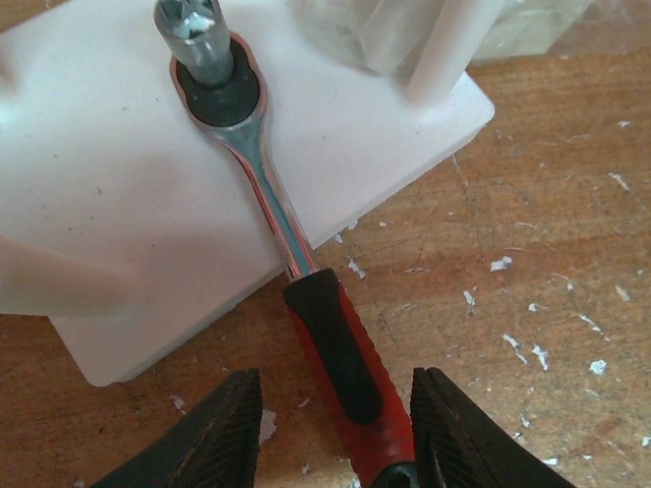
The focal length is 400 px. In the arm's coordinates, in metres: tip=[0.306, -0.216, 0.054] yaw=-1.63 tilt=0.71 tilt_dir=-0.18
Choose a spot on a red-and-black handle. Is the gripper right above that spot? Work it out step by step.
Red-and-black handle: at (362, 401)
Spot straight below the gripper: (331, 384)
Gap right in the image ≈ 0.008 m
Gap up in the image ≈ -0.005 m
Image right, in the arm's axes = (cos(yaw), sin(yaw)) = (cos(-1.63), sin(-1.63)) = (-0.059, -0.998)
Image up, in the arm's axes = (-sin(yaw), cos(yaw)) = (0.998, -0.059)
Move = gap right × image right + gap up × image up = 0.008 × (-0.059, -0.998) + (-0.005) × (0.998, -0.059) = (-0.005, -0.008) m
Target = tip + move = (0.306, -0.216) + (-0.005, -0.008) = (0.301, -0.224) m
Distance to move = √((-0.005)² + (-0.008)²) = 0.009 m
Lined up (within 0.02 m)? 0.009 < 0.02, so yes
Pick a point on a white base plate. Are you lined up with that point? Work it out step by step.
White base plate: at (112, 178)
Spot straight below the gripper: (331, 384)
Gap right in the image ≈ -0.069 m
Gap up in the image ≈ 0.062 m
Image right, in the arm's axes = (cos(yaw), sin(yaw)) = (cos(-1.63), sin(-1.63)) = (-0.059, -0.998)
Image up, in the arm's axes = (-sin(yaw), cos(yaw)) = (0.998, -0.059)
Move = gap right × image right + gap up × image up = -0.069 × (-0.059, -0.998) + 0.062 × (0.998, -0.059) = (0.066, 0.065) m
Target = tip + move = (0.306, -0.216) + (0.066, 0.065) = (0.372, -0.151) m
Distance to move = √(0.066² + 0.065²) = 0.093 m
Lined up (within 0.02 m)? 0.093 ≥ 0.02, so no
